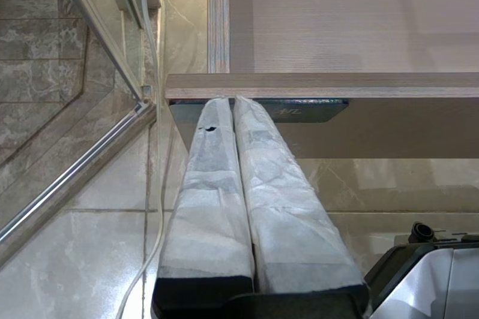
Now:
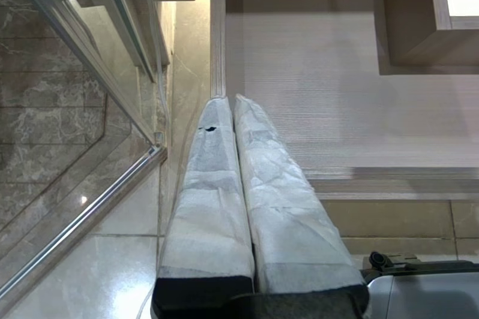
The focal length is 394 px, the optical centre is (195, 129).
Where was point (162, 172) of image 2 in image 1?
[152, 136]
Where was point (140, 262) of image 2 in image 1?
[125, 243]
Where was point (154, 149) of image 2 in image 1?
[141, 105]
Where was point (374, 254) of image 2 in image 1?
[418, 225]
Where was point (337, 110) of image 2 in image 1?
[372, 33]
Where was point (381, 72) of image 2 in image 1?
out of view
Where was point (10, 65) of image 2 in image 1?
out of view
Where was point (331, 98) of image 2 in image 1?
[365, 18]
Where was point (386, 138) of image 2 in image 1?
[438, 67]
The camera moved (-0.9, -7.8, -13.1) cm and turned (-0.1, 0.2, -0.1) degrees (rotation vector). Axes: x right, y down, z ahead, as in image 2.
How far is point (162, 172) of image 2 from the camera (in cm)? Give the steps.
In image 1: (152, 136)
Lens distortion: small
Corrected for the turn = (152, 136) rotated by (0.1, -0.2, 0.1) degrees = (151, 135)
Disparity in y = 135 − 172 = -37 px
Pixels from centre = 135 − 129 = 6 px
Depth = (focal length × move down − pixels from centre × move ahead) / disparity = (394 × (-7.8) − 6 × (-13.1)) / (-37) = (-3073.2 − (-78.6)) / (-37) = -2994.6 / (-37) = 80.9 cm
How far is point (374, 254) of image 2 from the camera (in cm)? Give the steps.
In image 1: (418, 225)
Lens distortion: small
Corrected for the turn = (418, 225) rotated by (0.1, -0.2, 0.1) degrees = (416, 224)
Disparity in x = 416 − 374 = 42 px
Pixels from centre = 416 − 195 = 221 px
Depth = (focal length × move right − pixels from centre × move ahead) / disparity = (394 × (-0.9) − 221 × (-13.1)) / 42 = (-354.6 − (-2895.1)) / 42 = 2540.5 / 42 = 60.5 cm
